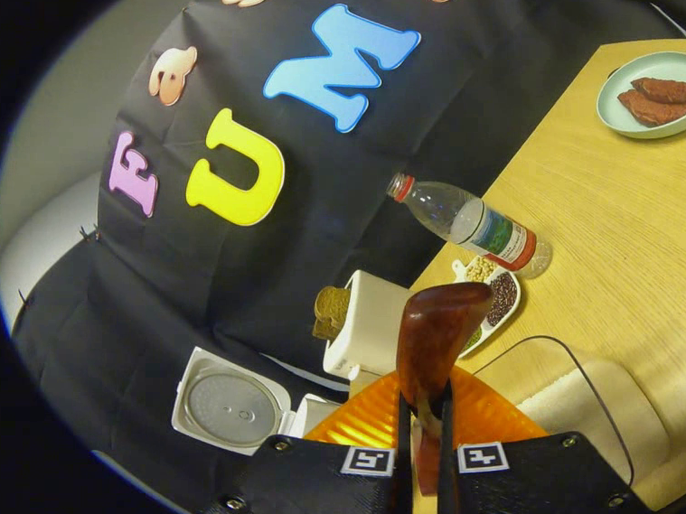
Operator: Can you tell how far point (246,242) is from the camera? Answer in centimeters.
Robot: About 84.2 centimeters.
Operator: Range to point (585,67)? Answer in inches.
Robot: About 13.3 inches.
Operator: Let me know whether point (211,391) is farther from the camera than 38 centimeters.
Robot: Yes.
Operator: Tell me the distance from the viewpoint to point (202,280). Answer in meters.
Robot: About 0.941 meters.
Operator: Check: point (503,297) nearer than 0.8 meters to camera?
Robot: Yes.
